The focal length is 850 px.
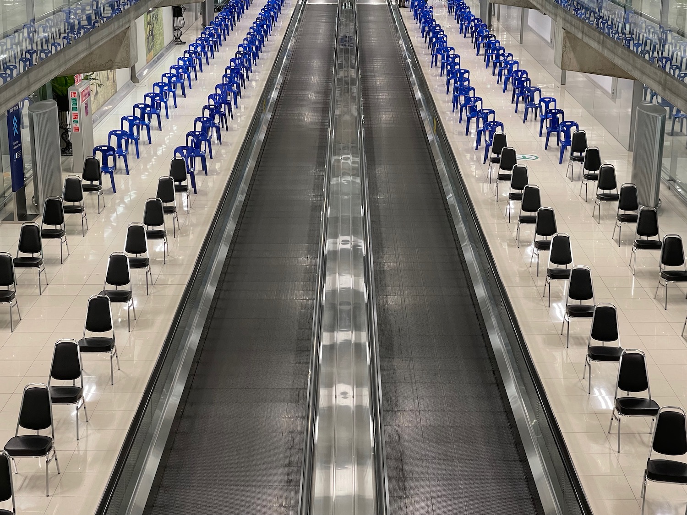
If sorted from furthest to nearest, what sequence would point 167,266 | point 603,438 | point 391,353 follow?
point 167,266
point 391,353
point 603,438

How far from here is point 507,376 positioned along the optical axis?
870 centimetres

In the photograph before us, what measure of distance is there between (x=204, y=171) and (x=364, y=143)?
3322 millimetres

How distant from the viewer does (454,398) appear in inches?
348

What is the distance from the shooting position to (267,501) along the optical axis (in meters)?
7.32

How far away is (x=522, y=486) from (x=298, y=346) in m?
3.43

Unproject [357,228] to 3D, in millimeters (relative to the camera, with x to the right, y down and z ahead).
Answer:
(205, -431, 12555)

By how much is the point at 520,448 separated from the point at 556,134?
11624mm

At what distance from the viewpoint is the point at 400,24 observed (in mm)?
30125

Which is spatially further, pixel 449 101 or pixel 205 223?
pixel 449 101

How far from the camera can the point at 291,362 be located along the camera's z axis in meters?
9.62

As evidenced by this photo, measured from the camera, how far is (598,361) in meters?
9.16

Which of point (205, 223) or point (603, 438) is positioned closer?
point (603, 438)

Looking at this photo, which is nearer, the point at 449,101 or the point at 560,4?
the point at 560,4

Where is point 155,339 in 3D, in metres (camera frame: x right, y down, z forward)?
(-2.16, 0.94, 9.82)

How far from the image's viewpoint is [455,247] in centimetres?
1254

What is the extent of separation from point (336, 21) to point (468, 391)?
25546 millimetres

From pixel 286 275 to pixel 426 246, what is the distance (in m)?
2.20

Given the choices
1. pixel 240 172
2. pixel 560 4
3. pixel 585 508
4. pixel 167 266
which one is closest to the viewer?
pixel 585 508

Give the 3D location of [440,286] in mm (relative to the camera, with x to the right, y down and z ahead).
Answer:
(1291, 391, 11375)

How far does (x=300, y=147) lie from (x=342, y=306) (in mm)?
7788

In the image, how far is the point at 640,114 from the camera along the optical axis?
1367 cm

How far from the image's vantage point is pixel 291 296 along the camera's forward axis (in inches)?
443
